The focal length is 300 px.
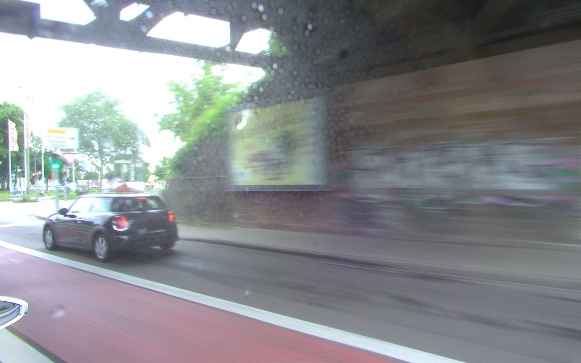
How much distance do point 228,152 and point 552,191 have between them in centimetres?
877

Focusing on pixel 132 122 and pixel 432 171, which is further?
pixel 132 122

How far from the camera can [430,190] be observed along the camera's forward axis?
735cm

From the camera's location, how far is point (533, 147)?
630cm

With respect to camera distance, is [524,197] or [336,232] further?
[336,232]

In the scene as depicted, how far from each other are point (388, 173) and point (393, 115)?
147 cm

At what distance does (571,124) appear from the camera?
5.97 metres

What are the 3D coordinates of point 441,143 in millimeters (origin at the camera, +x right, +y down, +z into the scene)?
(3655, -1013, 7194)

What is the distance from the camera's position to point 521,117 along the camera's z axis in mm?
6385

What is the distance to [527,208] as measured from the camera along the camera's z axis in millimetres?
6284

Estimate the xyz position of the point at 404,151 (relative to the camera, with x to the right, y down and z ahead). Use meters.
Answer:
(2.92, -0.87, 7.64)

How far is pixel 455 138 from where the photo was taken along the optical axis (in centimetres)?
703

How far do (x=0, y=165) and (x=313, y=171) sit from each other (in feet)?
260

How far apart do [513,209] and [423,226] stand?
72.4 inches

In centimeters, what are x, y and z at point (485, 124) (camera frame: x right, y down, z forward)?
(440, -136, 672)

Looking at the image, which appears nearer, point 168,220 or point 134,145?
point 168,220

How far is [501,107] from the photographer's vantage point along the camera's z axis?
6570 millimetres

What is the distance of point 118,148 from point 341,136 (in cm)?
3858

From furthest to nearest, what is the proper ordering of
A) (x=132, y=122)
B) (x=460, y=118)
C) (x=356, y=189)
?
1. (x=132, y=122)
2. (x=356, y=189)
3. (x=460, y=118)

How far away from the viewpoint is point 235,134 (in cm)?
1027

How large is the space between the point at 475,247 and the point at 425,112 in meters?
3.24

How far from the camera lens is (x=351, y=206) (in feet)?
27.2

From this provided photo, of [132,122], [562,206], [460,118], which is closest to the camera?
[562,206]
